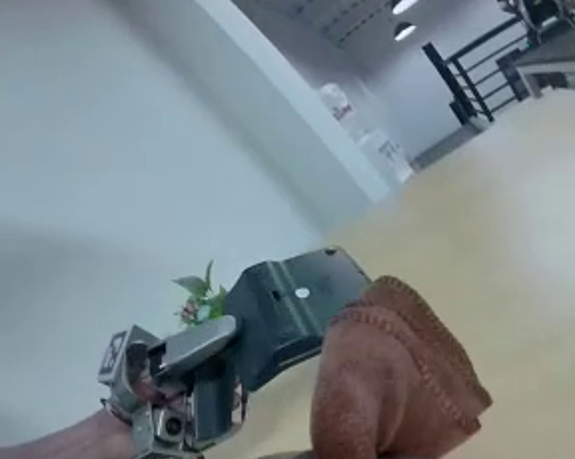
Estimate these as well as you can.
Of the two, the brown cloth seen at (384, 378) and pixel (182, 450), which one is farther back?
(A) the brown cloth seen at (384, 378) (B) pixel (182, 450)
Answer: B
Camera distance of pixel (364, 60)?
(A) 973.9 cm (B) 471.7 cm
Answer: B
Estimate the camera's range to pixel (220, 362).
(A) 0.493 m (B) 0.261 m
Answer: B
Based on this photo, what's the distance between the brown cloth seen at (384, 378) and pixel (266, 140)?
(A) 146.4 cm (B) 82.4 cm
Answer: A
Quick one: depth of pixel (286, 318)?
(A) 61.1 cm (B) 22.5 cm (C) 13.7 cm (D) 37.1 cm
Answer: B
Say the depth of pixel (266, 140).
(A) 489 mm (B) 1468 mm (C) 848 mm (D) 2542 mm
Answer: B
